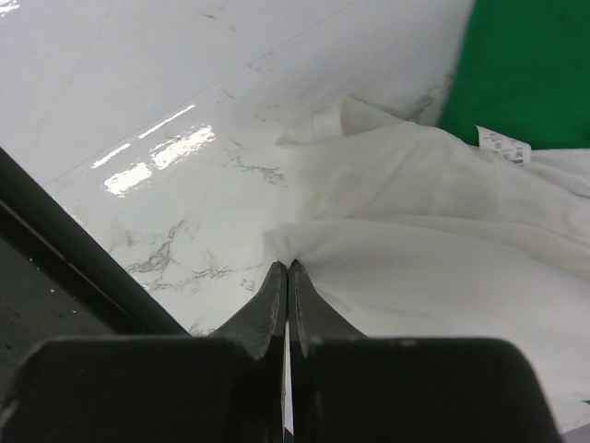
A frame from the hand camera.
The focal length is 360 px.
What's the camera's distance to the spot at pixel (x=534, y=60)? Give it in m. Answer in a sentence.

Along the camera's viewing axis, the spot at pixel (x=534, y=60) is 0.168 meters out.

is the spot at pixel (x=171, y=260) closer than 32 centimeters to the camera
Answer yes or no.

yes

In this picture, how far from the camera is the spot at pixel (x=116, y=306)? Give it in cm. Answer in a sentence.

Measured from the camera, the spot at pixel (x=116, y=306) is 24.9 centimeters away.

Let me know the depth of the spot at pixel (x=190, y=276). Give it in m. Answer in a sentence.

In camera coordinates, the spot at pixel (x=190, y=276) has a depth of 0.237 meters.

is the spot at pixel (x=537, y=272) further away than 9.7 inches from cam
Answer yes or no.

no

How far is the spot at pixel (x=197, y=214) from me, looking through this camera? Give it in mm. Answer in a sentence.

The spot at pixel (x=197, y=214) lies at roughly 215 millimeters from the camera.

